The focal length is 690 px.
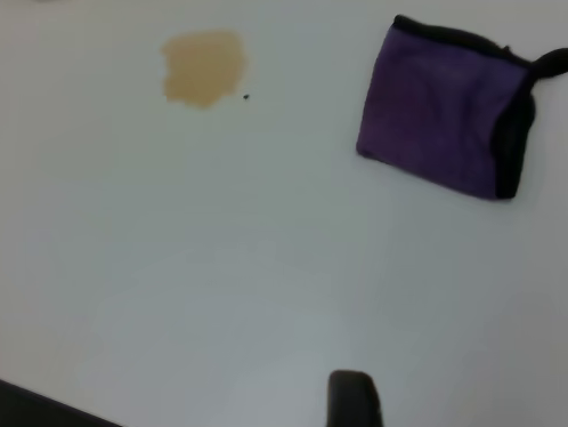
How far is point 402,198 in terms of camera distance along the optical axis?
0.481m

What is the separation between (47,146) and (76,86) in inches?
2.07

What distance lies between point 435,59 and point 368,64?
0.047 meters

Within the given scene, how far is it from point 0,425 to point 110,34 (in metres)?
0.293

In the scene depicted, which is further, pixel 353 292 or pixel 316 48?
pixel 316 48

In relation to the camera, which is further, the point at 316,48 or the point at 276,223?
the point at 316,48

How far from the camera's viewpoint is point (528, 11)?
528 mm

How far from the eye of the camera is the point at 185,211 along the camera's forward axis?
0.483 meters

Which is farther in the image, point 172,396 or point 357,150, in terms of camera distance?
point 357,150

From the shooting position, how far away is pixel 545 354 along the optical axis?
17.42 inches

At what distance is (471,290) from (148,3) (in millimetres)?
322

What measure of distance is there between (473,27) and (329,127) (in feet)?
0.433

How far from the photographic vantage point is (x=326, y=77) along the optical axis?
20.27 inches

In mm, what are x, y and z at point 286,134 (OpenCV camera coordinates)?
(2, -57, 501)

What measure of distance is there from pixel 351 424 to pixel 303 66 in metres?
0.439

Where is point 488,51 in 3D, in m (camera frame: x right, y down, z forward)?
(0.146, -0.115, 0.511)

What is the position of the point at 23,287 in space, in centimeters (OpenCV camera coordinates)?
(-17.8, 5.0, 46.8)

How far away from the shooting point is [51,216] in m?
0.485

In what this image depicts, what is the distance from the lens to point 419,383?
0.439m

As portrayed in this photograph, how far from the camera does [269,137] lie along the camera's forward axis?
1.640 ft

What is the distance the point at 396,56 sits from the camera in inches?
19.95
